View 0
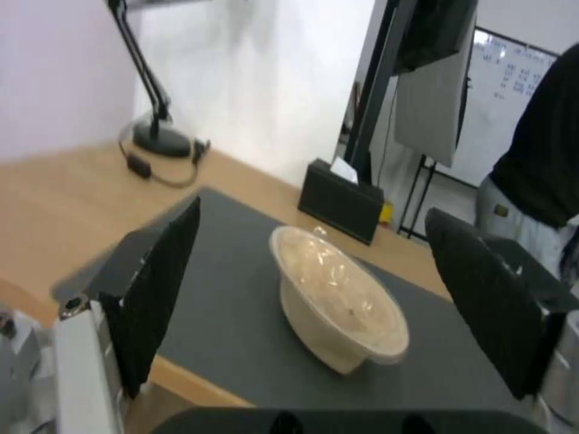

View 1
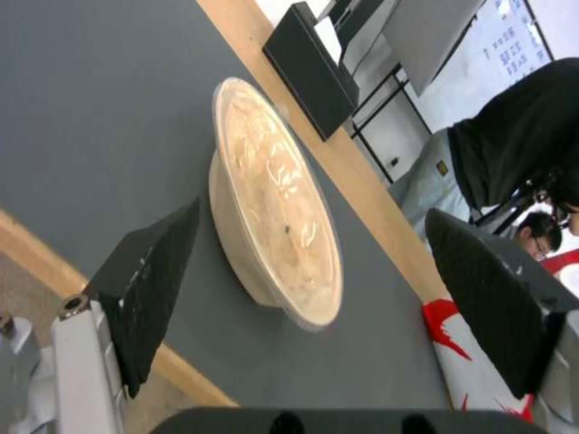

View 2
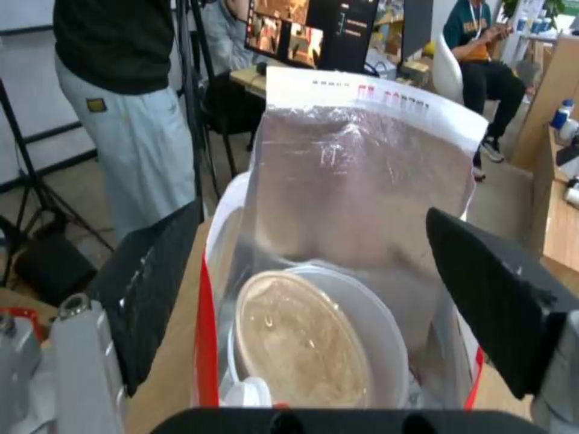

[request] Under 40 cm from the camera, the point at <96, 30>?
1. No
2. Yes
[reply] 1
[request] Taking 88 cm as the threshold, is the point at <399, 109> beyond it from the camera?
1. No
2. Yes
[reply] 1
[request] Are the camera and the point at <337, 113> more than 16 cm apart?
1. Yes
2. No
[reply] 1
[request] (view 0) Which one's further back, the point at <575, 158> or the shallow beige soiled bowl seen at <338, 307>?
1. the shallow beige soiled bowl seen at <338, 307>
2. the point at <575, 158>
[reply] 2
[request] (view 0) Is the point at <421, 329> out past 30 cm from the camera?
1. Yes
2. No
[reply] 1
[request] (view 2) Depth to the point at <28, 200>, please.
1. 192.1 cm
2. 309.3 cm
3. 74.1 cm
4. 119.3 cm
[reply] 1
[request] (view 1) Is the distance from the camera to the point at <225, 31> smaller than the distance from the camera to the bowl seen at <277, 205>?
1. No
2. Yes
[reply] 1
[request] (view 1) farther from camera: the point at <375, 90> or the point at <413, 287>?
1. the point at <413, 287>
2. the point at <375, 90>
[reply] 2
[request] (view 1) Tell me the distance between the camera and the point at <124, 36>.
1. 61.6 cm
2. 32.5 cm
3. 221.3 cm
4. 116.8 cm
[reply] 2
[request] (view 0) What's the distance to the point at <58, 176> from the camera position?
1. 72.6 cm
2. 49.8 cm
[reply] 2
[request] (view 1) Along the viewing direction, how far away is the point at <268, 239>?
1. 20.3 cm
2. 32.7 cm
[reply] 2
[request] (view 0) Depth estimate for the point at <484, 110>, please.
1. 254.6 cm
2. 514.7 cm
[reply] 1
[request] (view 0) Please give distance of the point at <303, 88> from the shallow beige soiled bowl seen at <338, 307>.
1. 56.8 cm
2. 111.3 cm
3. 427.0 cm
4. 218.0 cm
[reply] 1
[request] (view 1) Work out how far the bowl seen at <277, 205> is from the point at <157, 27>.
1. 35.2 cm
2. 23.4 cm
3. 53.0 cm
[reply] 2
